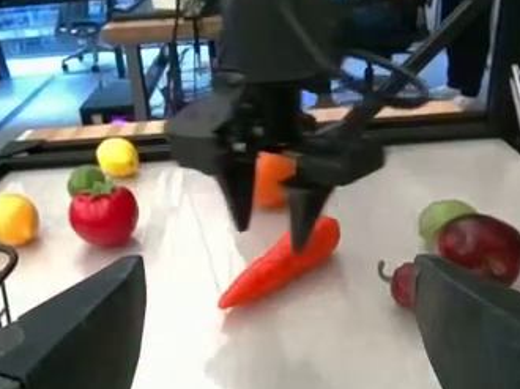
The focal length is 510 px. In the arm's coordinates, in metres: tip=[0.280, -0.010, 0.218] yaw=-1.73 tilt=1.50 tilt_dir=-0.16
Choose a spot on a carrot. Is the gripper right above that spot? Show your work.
Carrot: at (281, 265)
Where the gripper would land: below the picture
Gap right in the picture ≈ 0.022 m
Gap up in the picture ≈ 0.291 m
Picture right, in the arm's axes = (cos(yaw), sin(yaw)) = (cos(-1.73), sin(-1.73)) = (-0.159, -0.987)
Picture up, in the arm's axes = (-sin(yaw), cos(yaw)) = (0.987, -0.159)
Move = gap right × picture right + gap up × picture up = 0.022 × (-0.159, -0.987) + 0.291 × (0.987, -0.159) = (0.284, -0.068) m
Target = tip + move = (0.280, -0.010) + (0.284, -0.068) = (0.564, -0.078) m
Distance to move = √(0.284² + (-0.068)²) = 0.292 m
Lined up (within 0.02 m)? 0.292 ≥ 0.02, so no
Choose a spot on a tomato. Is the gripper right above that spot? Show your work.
Tomato: at (103, 208)
Where the gripper would land: below the picture
Gap right in the picture ≈ -0.150 m
Gap up in the picture ≈ 0.372 m
Picture right, in the arm's axes = (cos(yaw), sin(yaw)) = (cos(-1.73), sin(-1.73)) = (-0.159, -0.987)
Picture up, in the arm's axes = (-sin(yaw), cos(yaw)) = (0.987, -0.159)
Move = gap right × picture right + gap up × picture up = -0.150 × (-0.159, -0.987) + 0.372 × (0.987, -0.159) = (0.391, 0.089) m
Target = tip + move = (0.280, -0.010) + (0.391, 0.089) = (0.671, 0.079) m
Distance to move = √(0.391² + 0.089²) = 0.401 m
Lined up (within 0.02 m)? 0.401 ≥ 0.02, so no
